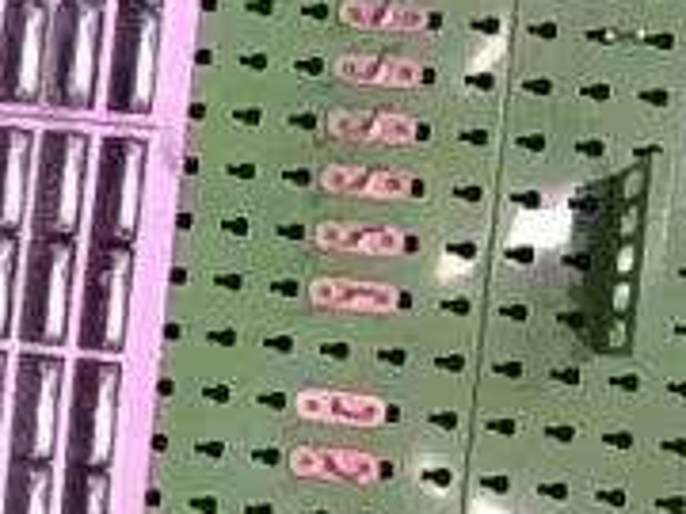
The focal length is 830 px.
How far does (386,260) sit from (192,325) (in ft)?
0.588

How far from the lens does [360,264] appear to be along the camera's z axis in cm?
73.6

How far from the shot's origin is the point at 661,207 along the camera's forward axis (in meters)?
0.699

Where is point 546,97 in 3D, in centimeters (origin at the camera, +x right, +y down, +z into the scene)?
(17.1, -13.7, 76.9)

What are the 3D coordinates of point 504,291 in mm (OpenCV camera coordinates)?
(136, 31, 747)

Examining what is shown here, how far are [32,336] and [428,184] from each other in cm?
36.9

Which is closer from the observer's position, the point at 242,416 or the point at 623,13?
the point at 242,416

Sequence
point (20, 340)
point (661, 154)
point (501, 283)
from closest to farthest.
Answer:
1. point (20, 340)
2. point (661, 154)
3. point (501, 283)

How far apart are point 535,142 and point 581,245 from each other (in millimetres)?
101

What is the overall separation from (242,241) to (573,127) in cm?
30.3

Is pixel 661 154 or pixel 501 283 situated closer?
pixel 661 154

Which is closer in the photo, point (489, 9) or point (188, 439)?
point (188, 439)

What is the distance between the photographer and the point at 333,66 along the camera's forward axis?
2.469ft

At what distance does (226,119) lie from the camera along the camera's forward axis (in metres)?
0.739

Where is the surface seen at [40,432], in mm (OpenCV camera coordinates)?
(-212, 123, 547)

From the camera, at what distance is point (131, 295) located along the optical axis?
0.560 metres

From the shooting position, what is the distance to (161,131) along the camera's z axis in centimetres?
60.3

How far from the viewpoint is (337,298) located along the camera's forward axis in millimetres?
732

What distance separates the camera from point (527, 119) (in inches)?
30.11

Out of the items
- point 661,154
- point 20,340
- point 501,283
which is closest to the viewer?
point 20,340

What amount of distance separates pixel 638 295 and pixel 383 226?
0.209 m

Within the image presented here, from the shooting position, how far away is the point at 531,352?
744 millimetres

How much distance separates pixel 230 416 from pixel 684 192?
0.435m
